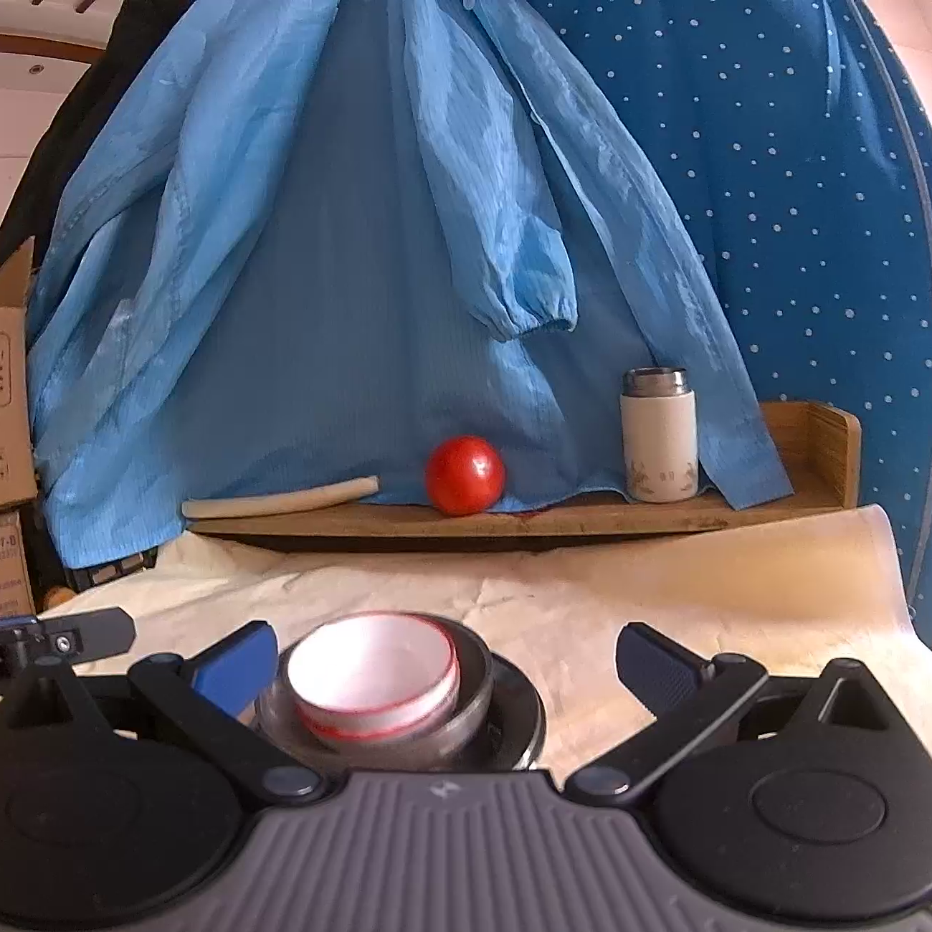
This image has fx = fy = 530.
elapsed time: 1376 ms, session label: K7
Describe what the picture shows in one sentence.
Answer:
A gripper faces stacked bowls on a pale covering, with a red ball, a pale stick and a light-coloured flask on a wooden ledge in front of blue fabric.
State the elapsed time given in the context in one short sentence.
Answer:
The elapsed time is 1376 ms.
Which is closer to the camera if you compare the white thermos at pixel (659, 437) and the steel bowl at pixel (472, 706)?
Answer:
The steel bowl
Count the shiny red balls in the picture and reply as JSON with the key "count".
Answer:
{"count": 1}
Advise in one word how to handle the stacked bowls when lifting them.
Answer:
Carefully
